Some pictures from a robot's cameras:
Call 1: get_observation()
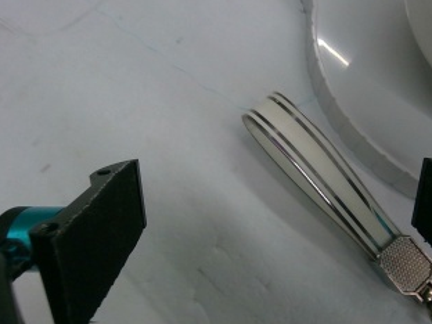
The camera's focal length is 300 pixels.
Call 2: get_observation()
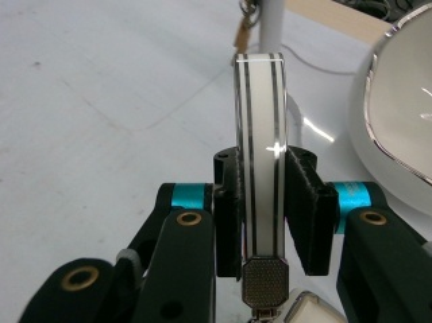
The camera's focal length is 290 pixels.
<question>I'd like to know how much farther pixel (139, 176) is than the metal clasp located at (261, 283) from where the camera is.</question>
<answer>Something like 15.1cm.</answer>
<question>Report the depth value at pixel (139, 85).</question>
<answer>Pixel (139, 85) sits about 29.3cm away.</answer>
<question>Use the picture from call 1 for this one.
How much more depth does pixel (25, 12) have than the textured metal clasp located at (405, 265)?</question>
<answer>Just about 8.2cm.</answer>
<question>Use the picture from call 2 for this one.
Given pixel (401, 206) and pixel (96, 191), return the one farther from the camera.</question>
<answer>That would be pixel (96, 191).</answer>
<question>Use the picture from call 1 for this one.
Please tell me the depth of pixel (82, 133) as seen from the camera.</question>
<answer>I'd say 14.7cm.</answer>
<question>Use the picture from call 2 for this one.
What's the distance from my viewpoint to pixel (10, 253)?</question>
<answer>Somewhere near 21.3cm.</answer>
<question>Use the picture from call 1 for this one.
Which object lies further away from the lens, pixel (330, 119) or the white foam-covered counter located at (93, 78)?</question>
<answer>That would be the white foam-covered counter located at (93, 78).</answer>
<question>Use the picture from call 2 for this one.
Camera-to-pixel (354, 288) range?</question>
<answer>I'd say 6.5cm.</answer>
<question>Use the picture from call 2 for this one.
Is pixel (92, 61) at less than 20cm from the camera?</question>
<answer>no</answer>
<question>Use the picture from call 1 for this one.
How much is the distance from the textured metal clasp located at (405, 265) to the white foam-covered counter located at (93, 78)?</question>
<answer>The distance is about 16.0cm.</answer>
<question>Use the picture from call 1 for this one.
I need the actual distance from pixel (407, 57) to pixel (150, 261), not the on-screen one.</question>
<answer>About 13.6cm.</answer>
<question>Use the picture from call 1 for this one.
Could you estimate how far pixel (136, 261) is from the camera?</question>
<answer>Close to 12.3cm.</answer>
